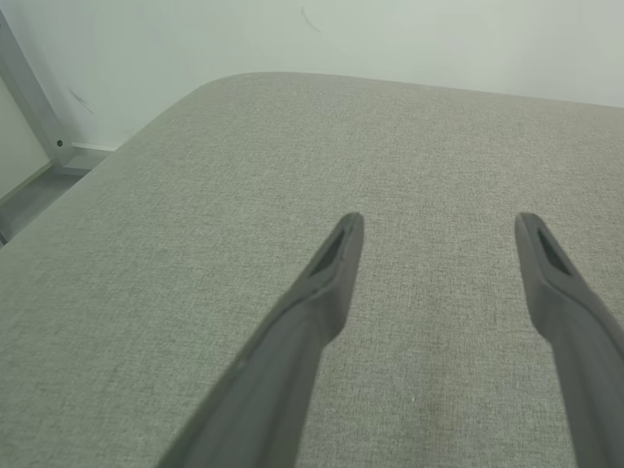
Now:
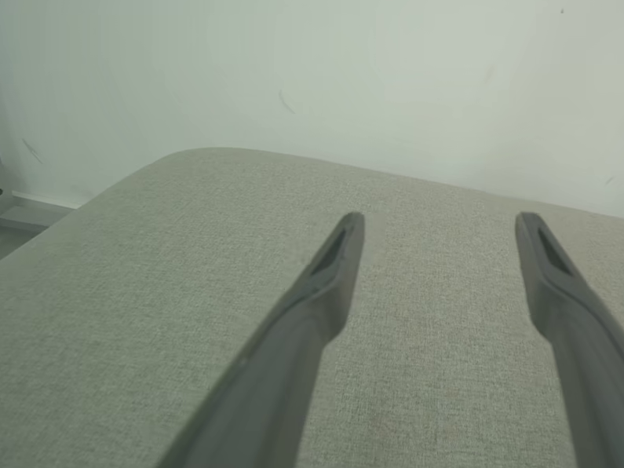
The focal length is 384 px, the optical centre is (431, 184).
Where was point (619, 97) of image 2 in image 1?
out of view
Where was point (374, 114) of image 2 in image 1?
[401, 23]
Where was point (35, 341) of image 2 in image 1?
[111, 251]
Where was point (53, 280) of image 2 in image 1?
[118, 200]
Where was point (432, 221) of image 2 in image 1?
[471, 122]
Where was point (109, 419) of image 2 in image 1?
[187, 310]
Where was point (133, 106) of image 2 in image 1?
[163, 43]
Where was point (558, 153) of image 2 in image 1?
[602, 47]
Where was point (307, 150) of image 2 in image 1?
[337, 70]
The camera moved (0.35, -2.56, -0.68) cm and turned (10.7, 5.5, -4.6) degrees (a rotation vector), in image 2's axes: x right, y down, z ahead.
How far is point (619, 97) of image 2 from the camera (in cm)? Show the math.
Same point in image 1: out of view, so can't triangulate
Estimated depth ≈ 61.0 cm
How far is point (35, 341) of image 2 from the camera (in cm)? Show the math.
Same point in image 1: (111, 251)
Lens distortion: too large to triangulate
Estimated depth ≈ 21.4 cm
